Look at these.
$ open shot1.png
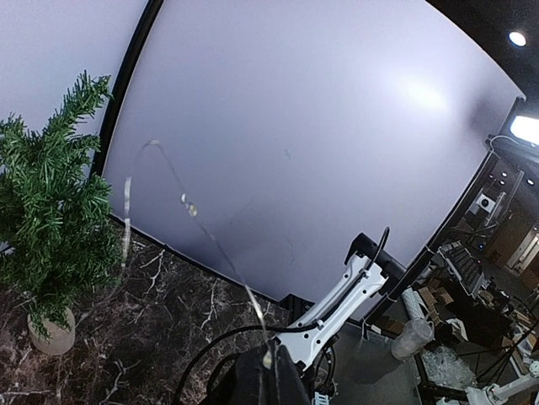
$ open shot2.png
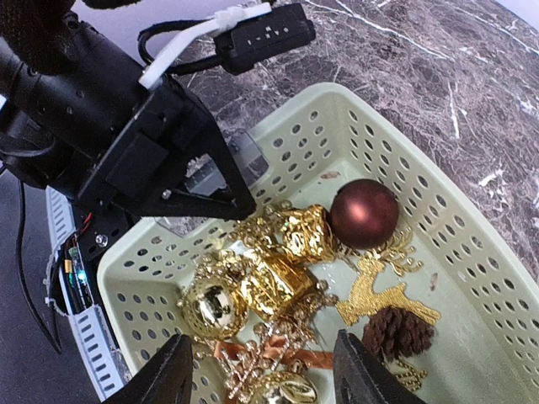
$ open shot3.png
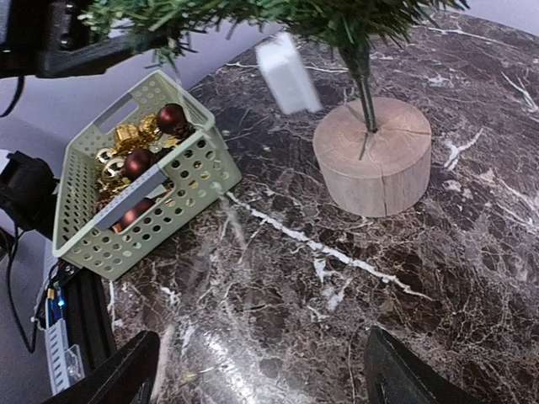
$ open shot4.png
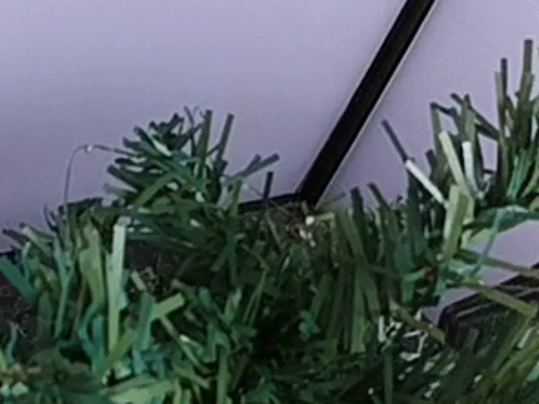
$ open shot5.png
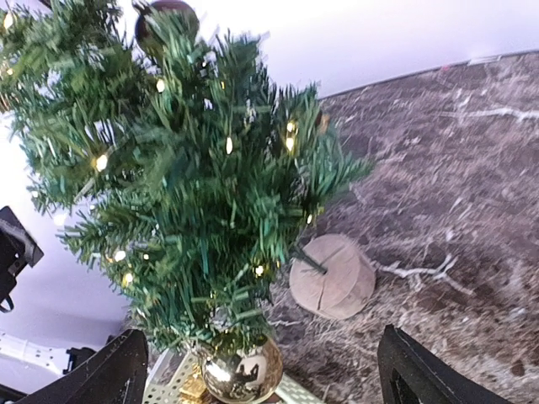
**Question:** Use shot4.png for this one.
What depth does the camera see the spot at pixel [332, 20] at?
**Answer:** 83.1cm

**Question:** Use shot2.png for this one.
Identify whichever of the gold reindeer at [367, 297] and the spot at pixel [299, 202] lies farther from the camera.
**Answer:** the spot at pixel [299, 202]

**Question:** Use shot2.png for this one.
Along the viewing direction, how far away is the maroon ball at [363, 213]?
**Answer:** 17.3cm

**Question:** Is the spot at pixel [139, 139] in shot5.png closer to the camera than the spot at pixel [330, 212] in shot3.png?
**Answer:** yes

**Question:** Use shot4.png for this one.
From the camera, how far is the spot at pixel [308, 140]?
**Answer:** 100.4cm

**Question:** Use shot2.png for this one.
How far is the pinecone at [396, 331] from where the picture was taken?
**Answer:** 17.1cm

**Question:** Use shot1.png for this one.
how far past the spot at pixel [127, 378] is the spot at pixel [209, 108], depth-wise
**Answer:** 28.4cm

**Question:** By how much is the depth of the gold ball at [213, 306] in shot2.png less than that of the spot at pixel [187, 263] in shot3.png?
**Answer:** 7.3cm

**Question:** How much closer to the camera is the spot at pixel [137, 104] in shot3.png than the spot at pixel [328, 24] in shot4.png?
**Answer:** 38.7cm

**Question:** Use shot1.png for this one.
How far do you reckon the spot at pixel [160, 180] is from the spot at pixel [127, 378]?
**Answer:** 54.5cm

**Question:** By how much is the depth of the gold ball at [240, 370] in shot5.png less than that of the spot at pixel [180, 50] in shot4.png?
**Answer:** 53.1cm

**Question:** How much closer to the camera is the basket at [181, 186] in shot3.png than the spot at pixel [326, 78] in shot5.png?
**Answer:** 32.1cm

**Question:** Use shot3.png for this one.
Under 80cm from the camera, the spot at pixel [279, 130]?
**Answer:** yes

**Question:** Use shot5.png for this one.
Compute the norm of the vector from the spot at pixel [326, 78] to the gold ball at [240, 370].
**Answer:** 59.7cm

